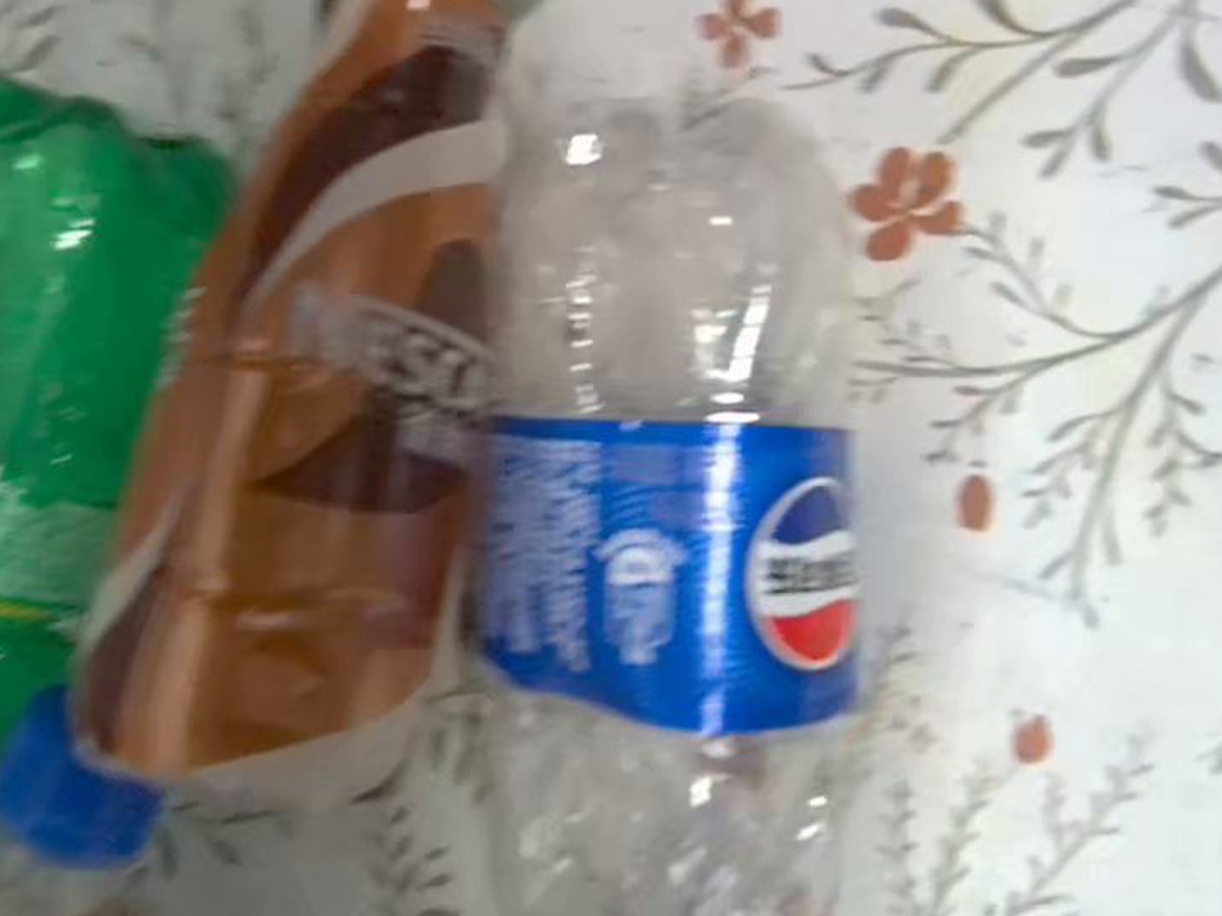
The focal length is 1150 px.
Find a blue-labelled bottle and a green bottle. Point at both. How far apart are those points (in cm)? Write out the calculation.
Blue-labelled bottle: at (665, 593), depth ≈ 16.4 cm
Green bottle: at (75, 218), depth ≈ 21.8 cm
Offset across the image ≈ 11.9 cm
Depth offset = 21.8 - 16.4 = 5.4 cm
Total distance = √(offset across the image² + depth offset²) = √(11.9² + 5.4²) = 13.1 cm
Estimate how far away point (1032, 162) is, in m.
0.198
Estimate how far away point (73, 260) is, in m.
0.217
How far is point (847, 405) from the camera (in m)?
0.200
